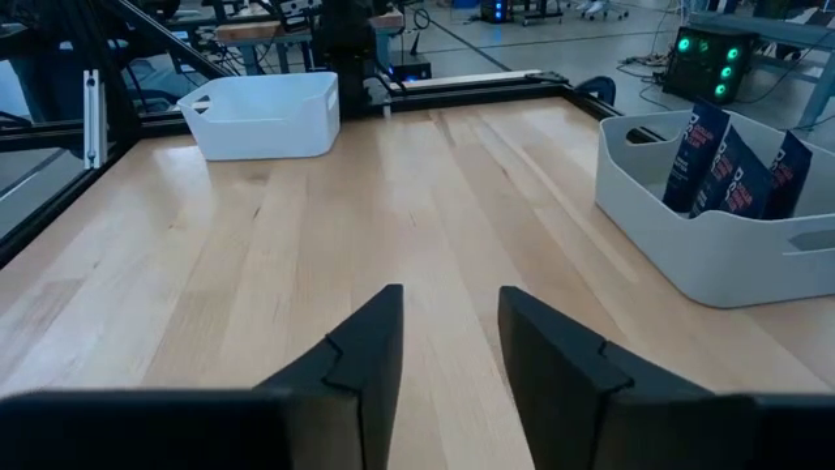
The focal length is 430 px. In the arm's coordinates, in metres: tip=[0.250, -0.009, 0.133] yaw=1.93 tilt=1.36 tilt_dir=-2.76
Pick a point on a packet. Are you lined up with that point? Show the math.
Packet: pixel (709, 118)
Where the gripper would land, going straight down: below the image
Error right in the image ≈ 0.240 m
Error up in the image ≈ 0.281 m
Image right, in the arm's axes = (cos(yaw), sin(yaw)) = (cos(1.93), sin(1.93)) = (-0.352, 0.936)
Image up, in the arm's axes = (-sin(yaw), cos(yaw)) = (-0.936, -0.352)
Move = error right × image right + error up × image up = 0.240 × (-0.352, 0.936) + 0.281 × (-0.936, -0.352) = (-0.347, 0.126) m
Target = tip + move = (0.250, -0.009) + (-0.347, 0.126) = (-0.097, 0.117) m
Length of the move = √((-0.347)² + 0.126²) = 0.369 m
Lined up (within 0.02 m)? 0.369 ≥ 0.02, so no
